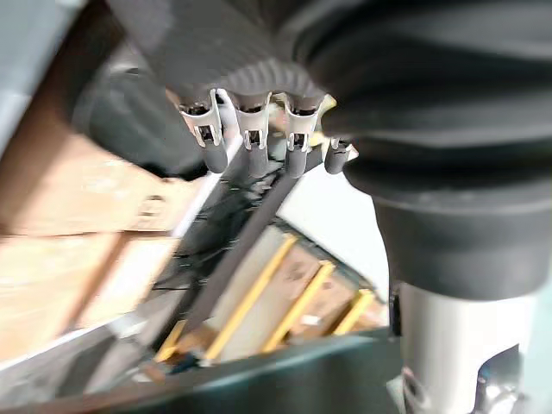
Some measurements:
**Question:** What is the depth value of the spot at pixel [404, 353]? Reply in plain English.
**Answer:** The depth of the spot at pixel [404, 353] is 66 mm.

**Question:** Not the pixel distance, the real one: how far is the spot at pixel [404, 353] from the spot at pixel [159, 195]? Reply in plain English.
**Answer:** Measured in 3D, the distance from the spot at pixel [404, 353] to the spot at pixel [159, 195] is 430 mm.

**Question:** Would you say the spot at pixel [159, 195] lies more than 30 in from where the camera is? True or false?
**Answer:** false

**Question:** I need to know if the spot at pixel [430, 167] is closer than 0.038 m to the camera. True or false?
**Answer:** false

